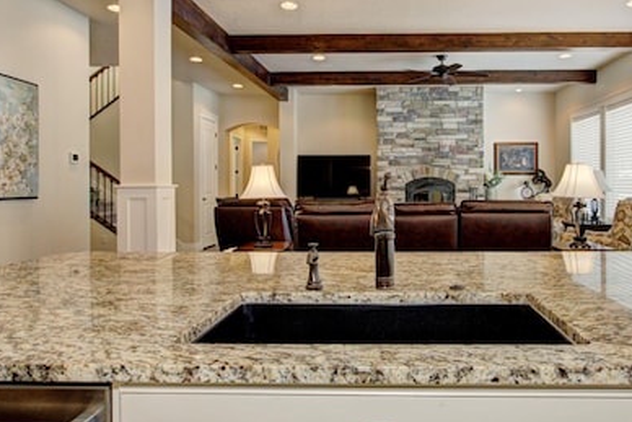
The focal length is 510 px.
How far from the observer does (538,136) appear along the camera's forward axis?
8.49 meters

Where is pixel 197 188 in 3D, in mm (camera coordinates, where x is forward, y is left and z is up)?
(8492, 1879, 386)

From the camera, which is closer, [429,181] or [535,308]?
[535,308]

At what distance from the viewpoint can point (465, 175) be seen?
26.7 ft

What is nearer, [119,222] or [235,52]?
[119,222]

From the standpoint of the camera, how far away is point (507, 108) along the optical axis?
8.56 metres

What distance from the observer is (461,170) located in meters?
8.13

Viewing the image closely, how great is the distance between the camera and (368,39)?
5.74 meters

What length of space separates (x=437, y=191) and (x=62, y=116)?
548 cm

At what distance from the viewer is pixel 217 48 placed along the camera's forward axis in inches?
217

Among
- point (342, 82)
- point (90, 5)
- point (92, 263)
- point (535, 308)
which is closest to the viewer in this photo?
point (535, 308)

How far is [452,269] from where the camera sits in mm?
1494

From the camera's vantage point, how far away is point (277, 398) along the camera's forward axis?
78 centimetres

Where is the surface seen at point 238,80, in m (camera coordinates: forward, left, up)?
(7.93, 1.16, 2.03)

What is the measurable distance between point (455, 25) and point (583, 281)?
15.2 feet

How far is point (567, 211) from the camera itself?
691 centimetres

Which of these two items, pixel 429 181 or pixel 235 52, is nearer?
pixel 235 52

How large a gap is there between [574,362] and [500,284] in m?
0.55

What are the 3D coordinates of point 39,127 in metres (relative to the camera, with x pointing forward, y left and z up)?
(4.81, 2.44, 0.76)

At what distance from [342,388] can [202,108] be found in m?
8.26

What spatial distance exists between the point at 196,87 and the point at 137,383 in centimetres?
797

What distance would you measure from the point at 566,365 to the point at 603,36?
5.89 m

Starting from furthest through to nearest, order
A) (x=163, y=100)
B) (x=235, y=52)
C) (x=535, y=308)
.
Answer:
(x=235, y=52), (x=163, y=100), (x=535, y=308)
